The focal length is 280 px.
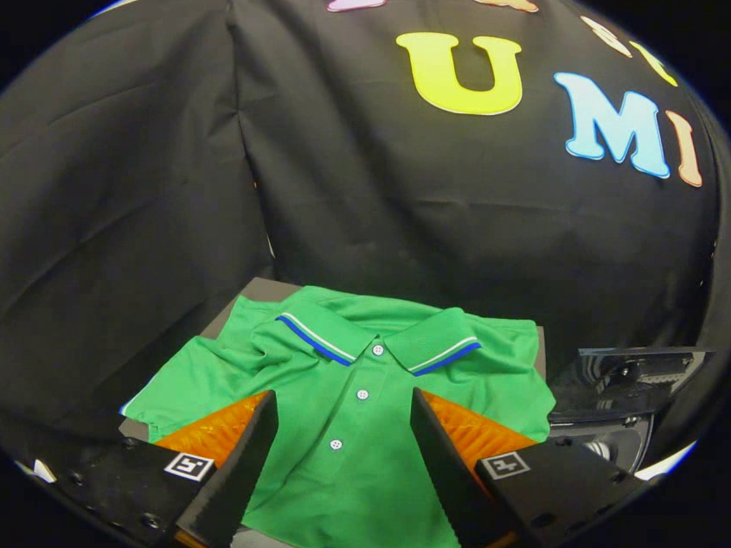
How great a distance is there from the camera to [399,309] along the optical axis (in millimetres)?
277

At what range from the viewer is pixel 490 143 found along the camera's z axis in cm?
59.2

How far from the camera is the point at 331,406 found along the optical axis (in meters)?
0.19

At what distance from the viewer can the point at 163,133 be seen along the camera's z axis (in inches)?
18.88

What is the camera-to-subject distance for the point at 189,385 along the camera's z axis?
0.702 ft

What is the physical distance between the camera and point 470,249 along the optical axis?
0.78 meters

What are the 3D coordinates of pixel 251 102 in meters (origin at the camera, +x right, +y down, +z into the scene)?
(-0.300, -0.544, 0.588)

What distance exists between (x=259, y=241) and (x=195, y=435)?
80.4 centimetres

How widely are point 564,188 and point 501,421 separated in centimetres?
70.6

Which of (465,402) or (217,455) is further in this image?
(465,402)

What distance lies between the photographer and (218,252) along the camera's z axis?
28.20 inches

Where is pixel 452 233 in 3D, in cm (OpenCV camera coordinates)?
(24.7, -13.1, 76.5)

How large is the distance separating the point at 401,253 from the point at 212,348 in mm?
678

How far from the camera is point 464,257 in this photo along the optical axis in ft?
2.61

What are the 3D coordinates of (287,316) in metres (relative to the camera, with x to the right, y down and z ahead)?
(-0.070, 0.044, 0.245)

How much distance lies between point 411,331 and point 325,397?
94mm

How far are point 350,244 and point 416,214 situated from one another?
22.4cm

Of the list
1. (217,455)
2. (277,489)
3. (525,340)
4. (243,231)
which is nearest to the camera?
(217,455)

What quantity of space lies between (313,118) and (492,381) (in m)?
0.74

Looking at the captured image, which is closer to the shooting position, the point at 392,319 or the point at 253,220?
the point at 392,319

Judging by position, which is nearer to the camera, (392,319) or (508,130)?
(392,319)

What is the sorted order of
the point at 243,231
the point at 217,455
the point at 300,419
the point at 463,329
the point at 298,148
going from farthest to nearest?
the point at 243,231, the point at 298,148, the point at 463,329, the point at 300,419, the point at 217,455

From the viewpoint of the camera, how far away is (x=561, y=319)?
2.550ft
